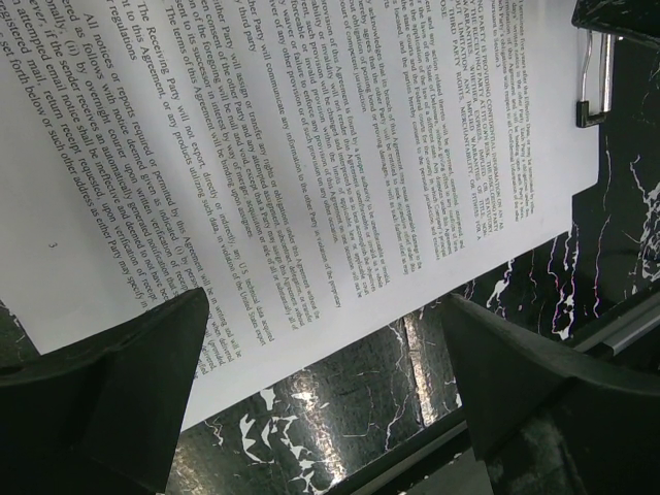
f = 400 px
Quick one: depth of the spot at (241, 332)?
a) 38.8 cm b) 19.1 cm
b
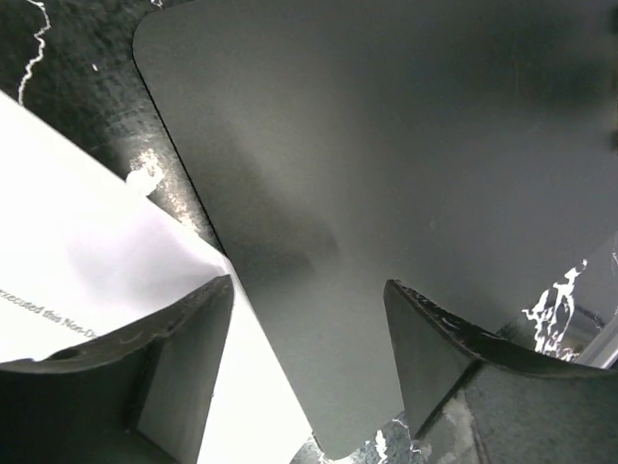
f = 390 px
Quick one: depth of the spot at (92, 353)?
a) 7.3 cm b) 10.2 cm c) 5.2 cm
a
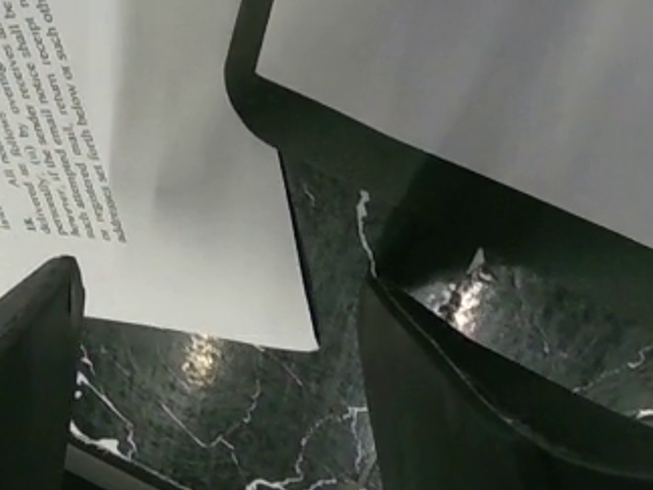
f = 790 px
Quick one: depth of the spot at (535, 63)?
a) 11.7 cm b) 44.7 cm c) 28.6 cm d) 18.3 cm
a
